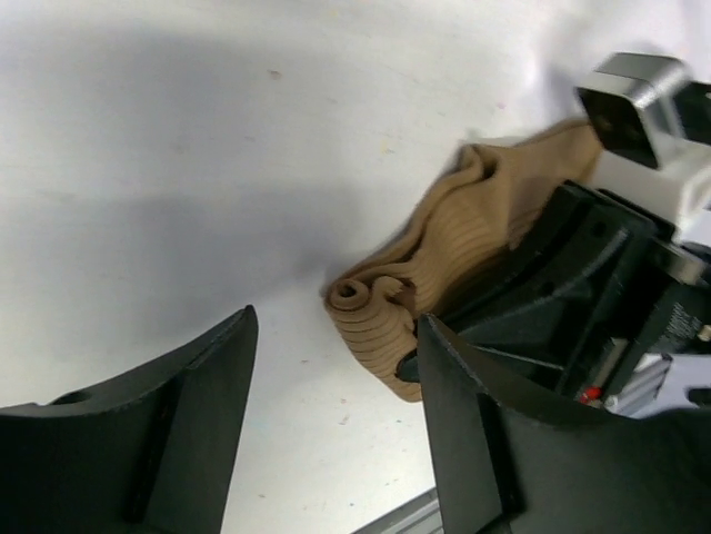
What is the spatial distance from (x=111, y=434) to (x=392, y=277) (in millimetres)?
154

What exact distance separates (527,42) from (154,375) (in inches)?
8.68

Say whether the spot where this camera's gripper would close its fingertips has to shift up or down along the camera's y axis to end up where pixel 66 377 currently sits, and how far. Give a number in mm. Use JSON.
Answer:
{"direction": "down", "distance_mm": 19}

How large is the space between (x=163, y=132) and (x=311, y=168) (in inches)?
2.19

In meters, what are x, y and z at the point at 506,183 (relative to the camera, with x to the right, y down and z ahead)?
(0.077, -0.044, 0.218)

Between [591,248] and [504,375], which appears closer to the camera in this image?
[504,375]

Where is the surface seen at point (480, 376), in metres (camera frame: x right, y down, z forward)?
(0.026, 0.022, 0.090)

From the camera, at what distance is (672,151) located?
0.573 feet

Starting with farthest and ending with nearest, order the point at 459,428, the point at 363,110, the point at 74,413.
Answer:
the point at 363,110 → the point at 459,428 → the point at 74,413

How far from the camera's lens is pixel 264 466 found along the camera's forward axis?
0.731ft

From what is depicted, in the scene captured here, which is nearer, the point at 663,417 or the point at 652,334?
the point at 663,417

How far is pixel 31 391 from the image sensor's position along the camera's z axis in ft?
0.469

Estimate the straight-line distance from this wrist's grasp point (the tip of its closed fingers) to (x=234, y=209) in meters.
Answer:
0.056

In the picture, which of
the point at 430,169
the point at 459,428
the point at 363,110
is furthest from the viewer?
the point at 430,169

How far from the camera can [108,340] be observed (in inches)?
5.95

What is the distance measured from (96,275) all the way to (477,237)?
16.8 centimetres

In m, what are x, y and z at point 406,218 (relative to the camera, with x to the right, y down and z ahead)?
(0.025, -0.025, 0.211)

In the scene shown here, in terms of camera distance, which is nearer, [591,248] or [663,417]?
[663,417]

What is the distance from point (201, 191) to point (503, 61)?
6.14 inches

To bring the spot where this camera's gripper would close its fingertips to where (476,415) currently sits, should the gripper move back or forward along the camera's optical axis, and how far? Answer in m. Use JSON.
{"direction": "back", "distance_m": 0.072}

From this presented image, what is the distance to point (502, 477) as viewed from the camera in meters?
0.064

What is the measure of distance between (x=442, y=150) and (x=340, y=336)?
4.05 inches

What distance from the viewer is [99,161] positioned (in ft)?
0.423

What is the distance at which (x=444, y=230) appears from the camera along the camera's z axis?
215 millimetres

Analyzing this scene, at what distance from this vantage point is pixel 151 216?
0.471ft

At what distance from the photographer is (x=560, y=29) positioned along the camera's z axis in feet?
0.727

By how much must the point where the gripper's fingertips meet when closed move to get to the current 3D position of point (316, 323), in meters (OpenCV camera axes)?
(-0.012, 0.007, 0.055)
